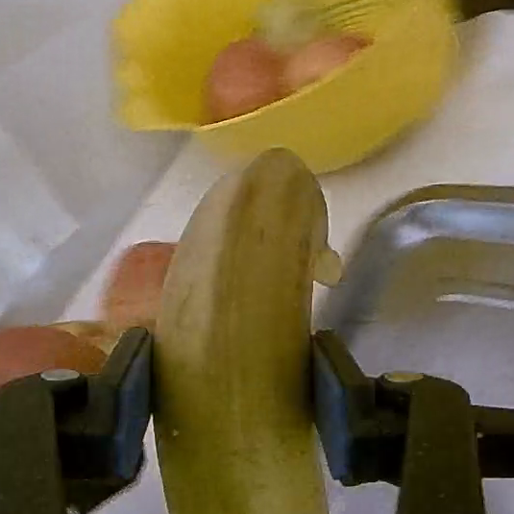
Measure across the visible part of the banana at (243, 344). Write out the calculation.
True size ~ 2.7 cm
Edges: (156, 341), (309, 347)
Size in the image = sqrt((309 - 156)**2 + (347 - 341)**2) = 153 px
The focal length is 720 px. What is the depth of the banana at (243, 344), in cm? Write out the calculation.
Depth = focal length * true size / size in the image = 720 * 2.7 / 153 = 12.7 cm
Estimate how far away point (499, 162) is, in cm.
35.1
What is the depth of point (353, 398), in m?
0.100
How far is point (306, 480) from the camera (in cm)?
11.8
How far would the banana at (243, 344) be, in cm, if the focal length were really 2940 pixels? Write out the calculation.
Depth = focal length * true size / size in the image = 2940 * 2.7 / 153 = 51.9 cm
